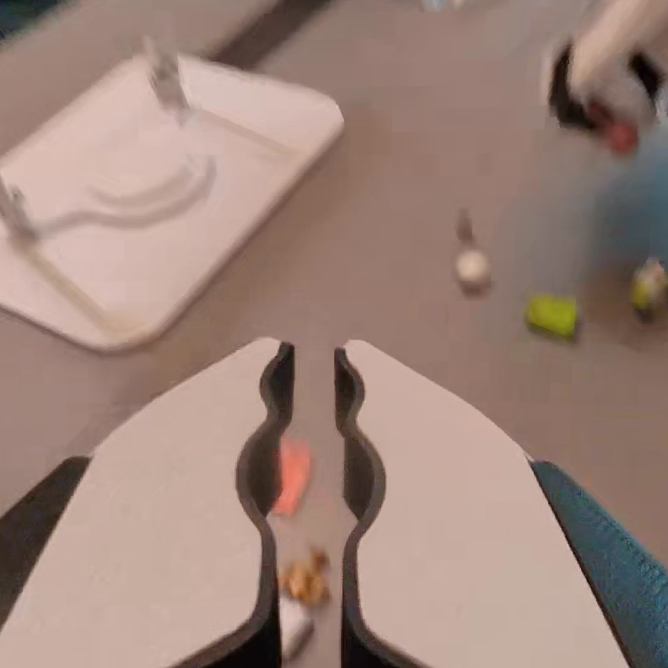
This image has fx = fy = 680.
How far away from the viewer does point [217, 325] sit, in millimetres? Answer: 332 millimetres
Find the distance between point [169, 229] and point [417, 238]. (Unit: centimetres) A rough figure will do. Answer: 13 centimetres
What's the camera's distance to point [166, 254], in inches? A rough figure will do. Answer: 14 inches
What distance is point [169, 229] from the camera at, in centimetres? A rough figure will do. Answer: 37 centimetres
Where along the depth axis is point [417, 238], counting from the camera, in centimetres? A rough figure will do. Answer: 36 centimetres
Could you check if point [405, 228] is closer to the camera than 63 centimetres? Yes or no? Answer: yes
